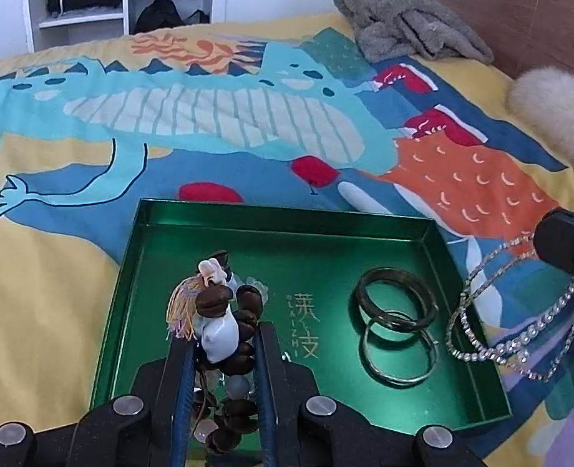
> Distance of the spot at pixel (268, 462) from the lens in m? Number only.
0.070
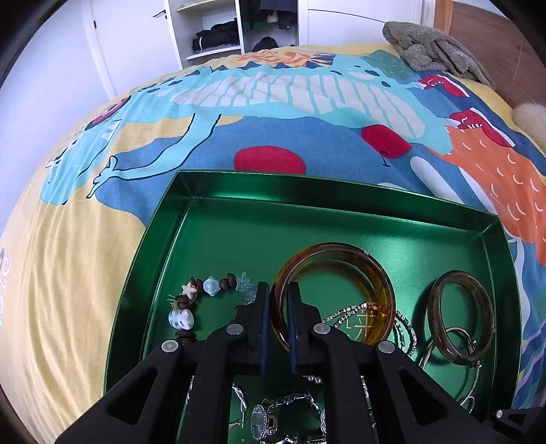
> Distance of the spot at pixel (169, 211) from the lens in m? Number only.
0.141
